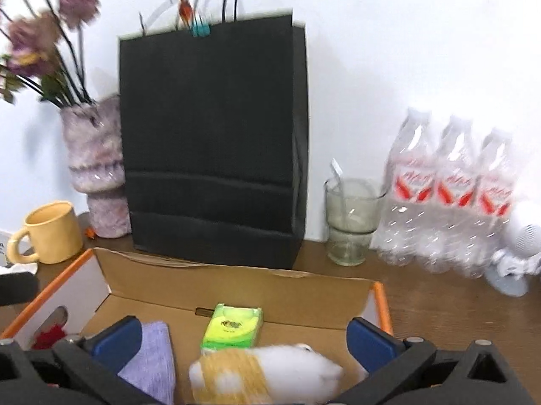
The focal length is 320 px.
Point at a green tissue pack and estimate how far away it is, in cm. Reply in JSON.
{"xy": [234, 326], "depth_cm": 31.0}
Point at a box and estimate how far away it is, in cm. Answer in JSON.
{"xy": [106, 286], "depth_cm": 37.9}
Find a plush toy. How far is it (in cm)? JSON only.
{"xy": [283, 374], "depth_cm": 22.5}
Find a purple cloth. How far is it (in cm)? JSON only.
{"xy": [151, 372], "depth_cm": 26.9}
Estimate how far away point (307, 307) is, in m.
0.319
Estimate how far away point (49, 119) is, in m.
0.587
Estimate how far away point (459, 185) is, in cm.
33.3
